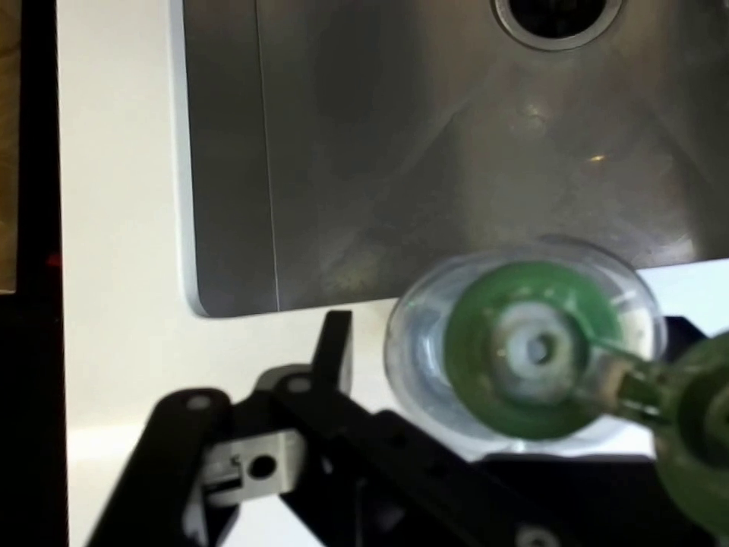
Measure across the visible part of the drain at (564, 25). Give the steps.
Real span ≈ 9.3 cm
Edge pixels: (502, 25), (609, 25)
Span in pixels = 609 - 502 = 107 px
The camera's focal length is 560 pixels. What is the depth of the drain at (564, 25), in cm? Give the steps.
Depth = focal length * real span / span in pixels = 560 * 9.3 / 107 = 48.7 cm
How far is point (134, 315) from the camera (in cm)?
33.9
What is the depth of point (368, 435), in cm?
9.3
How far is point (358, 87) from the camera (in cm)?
51.7
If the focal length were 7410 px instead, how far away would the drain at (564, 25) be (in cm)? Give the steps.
Depth = focal length * real span / span in pixels = 7410 * 9.3 / 107 = 644.0 cm
